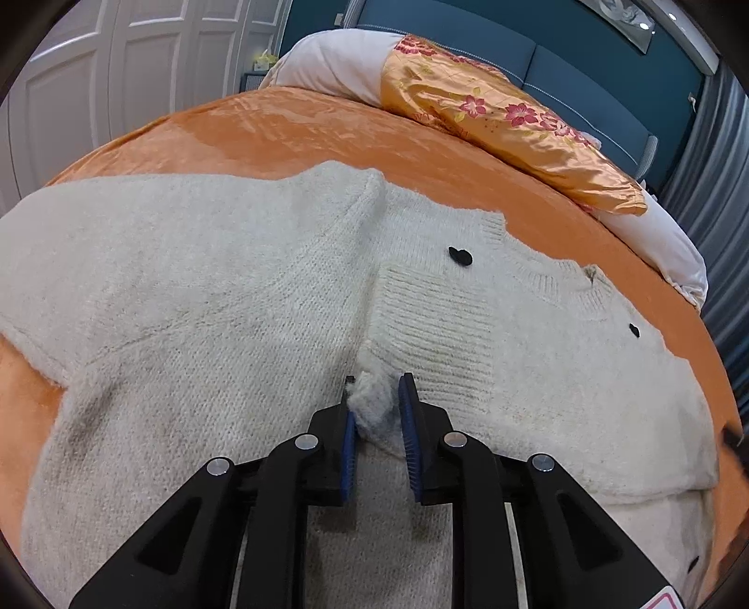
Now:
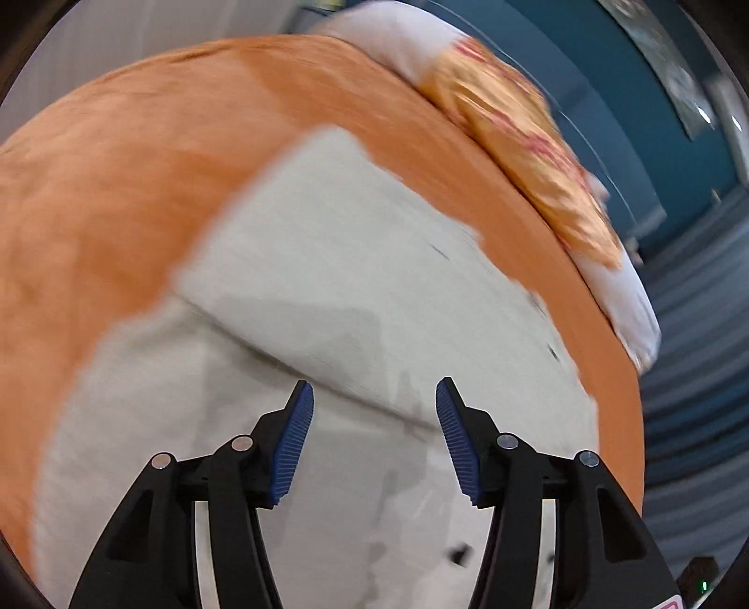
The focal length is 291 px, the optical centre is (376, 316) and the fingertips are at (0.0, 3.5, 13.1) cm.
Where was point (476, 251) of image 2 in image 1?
[505, 240]
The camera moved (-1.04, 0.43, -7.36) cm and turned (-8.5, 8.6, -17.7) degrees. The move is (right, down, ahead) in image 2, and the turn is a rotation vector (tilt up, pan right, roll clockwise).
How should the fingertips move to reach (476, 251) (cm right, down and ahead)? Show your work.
Match in image 1: (505, 240)
Lens distortion: too large to triangulate
Depth ≈ 31.4 cm
Right of the camera ≈ 11.4 cm
Down from the camera ≈ -7.5 cm
From the fingertips = (right, down, depth) - fingertips = (11.4, -7.5, 31.4) - (0.0, 3.5, 13.1) = (11.4, -11.0, 18.3) cm
Between the fingers? no
